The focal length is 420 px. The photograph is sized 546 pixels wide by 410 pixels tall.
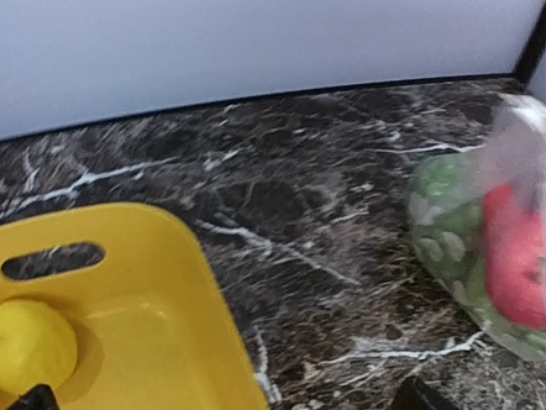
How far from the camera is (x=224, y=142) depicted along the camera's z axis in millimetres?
487

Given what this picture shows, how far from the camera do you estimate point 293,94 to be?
565 millimetres

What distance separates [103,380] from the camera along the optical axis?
0.298 metres

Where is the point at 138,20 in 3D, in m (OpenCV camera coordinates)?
(-0.148, -0.210, 0.431)

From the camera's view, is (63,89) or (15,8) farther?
(63,89)

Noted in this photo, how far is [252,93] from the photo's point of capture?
0.572 m

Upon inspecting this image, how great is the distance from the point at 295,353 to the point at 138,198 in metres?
0.220

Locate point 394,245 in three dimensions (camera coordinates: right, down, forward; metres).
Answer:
(0.125, 0.041, 0.424)

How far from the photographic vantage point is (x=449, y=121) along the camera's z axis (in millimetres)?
572

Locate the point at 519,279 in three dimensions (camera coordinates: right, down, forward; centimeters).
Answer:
(14.9, 4.5, 22.4)

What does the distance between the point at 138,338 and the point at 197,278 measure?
0.363ft

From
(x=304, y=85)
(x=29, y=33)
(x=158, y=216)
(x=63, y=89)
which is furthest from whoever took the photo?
(x=304, y=85)

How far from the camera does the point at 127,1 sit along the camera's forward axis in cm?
40.8

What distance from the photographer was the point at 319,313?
367 millimetres

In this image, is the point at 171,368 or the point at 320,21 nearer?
the point at 171,368

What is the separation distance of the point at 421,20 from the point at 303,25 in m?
0.199

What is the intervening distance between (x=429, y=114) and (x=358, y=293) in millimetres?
317

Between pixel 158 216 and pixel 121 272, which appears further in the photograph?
pixel 121 272

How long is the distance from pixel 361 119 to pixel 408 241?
0.625ft

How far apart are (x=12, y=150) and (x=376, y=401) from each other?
0.475m

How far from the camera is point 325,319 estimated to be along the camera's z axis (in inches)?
14.34

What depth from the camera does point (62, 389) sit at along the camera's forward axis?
286 millimetres

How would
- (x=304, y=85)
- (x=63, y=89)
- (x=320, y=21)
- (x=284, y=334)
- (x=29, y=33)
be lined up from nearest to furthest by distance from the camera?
(x=284, y=334), (x=29, y=33), (x=63, y=89), (x=320, y=21), (x=304, y=85)
